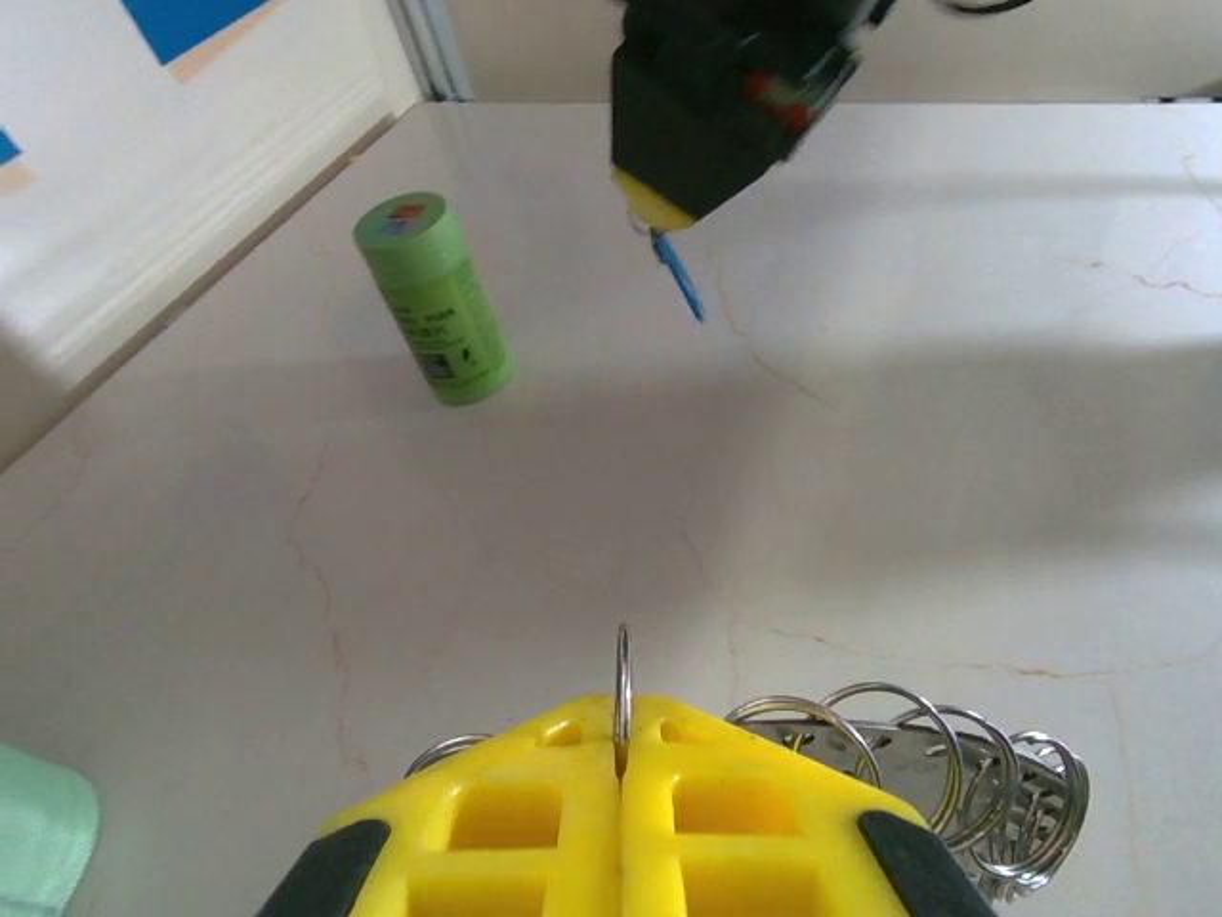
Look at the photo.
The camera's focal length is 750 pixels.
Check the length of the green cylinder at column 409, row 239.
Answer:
11.5 centimetres.
